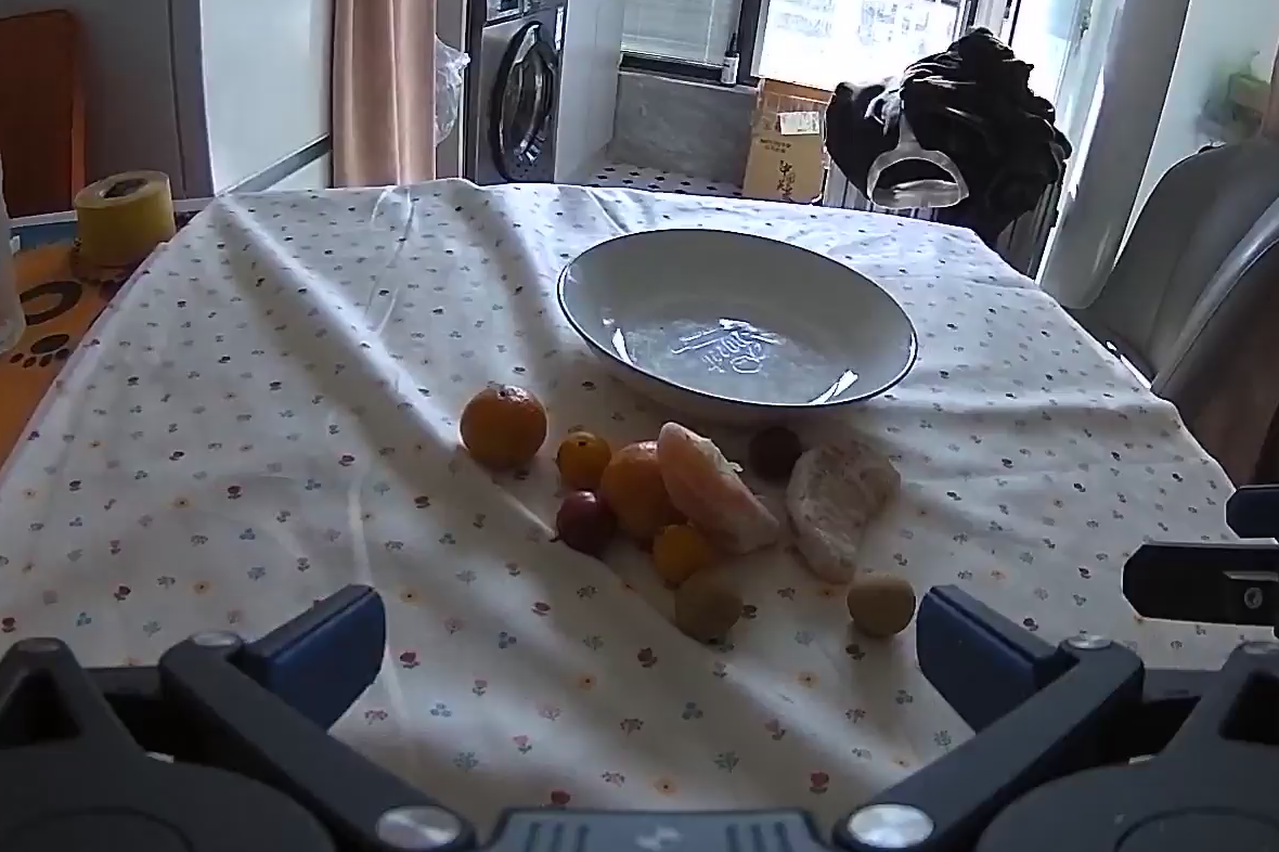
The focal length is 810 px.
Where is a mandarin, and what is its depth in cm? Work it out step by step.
Location: (504, 423)
Endpoints: (481, 464), (525, 389)
Apparent size = sqrt((525 - 481)**2 + (464 - 389)**2) = 87 px
True size ~ 4.0 cm
Distance = focal length * true size / apparent size = 810 * 4.0 / 87 = 37.2 cm
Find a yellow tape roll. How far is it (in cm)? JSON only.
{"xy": [125, 217], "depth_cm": 48.8}
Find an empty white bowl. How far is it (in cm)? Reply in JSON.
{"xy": [737, 331], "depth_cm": 49.5}
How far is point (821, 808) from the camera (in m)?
0.239
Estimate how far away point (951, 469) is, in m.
0.410
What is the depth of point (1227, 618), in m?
0.148
